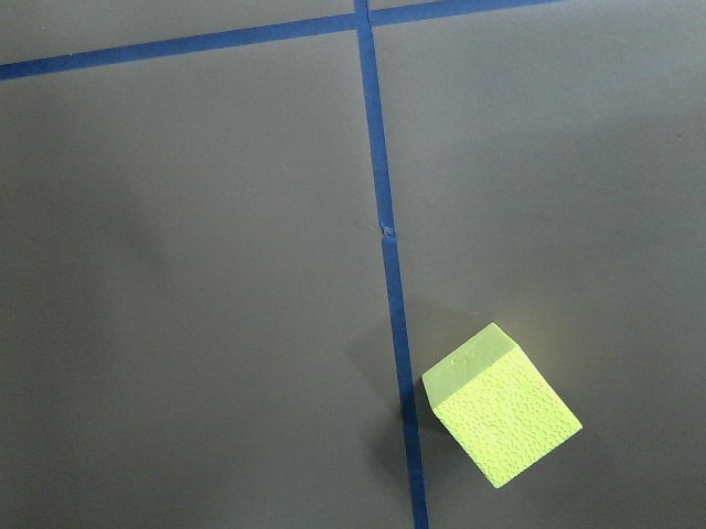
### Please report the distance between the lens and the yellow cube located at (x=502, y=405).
About 27.9 centimeters.

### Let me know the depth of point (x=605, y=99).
About 31.9 centimeters.

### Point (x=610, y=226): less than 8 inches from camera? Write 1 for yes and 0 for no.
0

